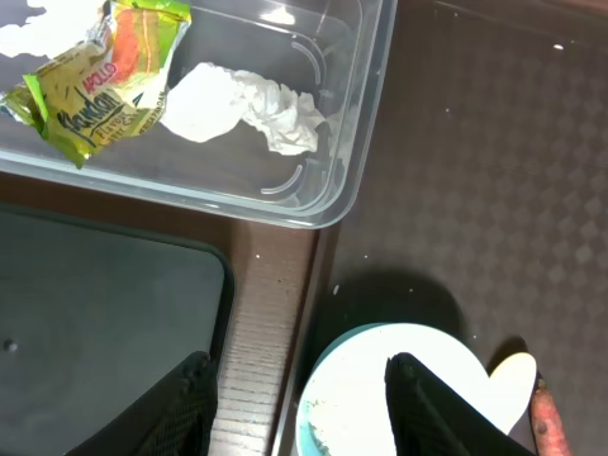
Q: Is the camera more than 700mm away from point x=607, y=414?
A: No.
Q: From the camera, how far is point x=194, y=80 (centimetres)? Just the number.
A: 23.6
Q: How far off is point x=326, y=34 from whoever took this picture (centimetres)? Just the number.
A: 27.3
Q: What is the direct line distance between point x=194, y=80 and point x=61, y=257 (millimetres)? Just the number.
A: 143
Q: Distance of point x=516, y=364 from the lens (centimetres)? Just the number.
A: 29.1
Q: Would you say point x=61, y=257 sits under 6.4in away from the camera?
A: No.
